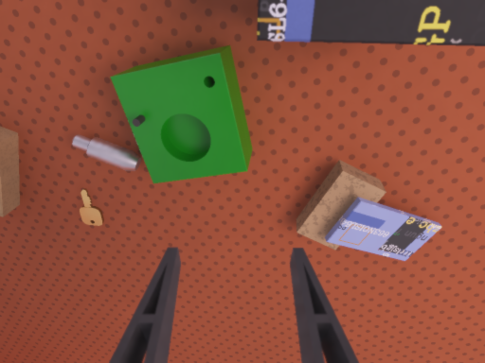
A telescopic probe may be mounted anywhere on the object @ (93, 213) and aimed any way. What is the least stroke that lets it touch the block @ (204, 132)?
approximately 3.3 inches
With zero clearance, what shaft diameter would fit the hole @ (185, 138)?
approximately 1.2 inches
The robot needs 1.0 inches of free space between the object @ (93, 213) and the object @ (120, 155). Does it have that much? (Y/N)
Y
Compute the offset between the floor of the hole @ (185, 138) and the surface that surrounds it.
approximately 0.4 inches
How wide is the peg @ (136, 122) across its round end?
approximately 0.2 inches
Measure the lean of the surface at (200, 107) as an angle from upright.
approximately 90°
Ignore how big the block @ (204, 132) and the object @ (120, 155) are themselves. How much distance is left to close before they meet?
approximately 0.7 inches
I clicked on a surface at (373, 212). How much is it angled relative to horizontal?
approximately 16°
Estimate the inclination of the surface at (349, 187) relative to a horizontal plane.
approximately 0°
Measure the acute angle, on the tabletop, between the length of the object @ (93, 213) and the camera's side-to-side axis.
approximately 89°
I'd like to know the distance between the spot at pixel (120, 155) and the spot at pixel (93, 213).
approximately 3.1 inches
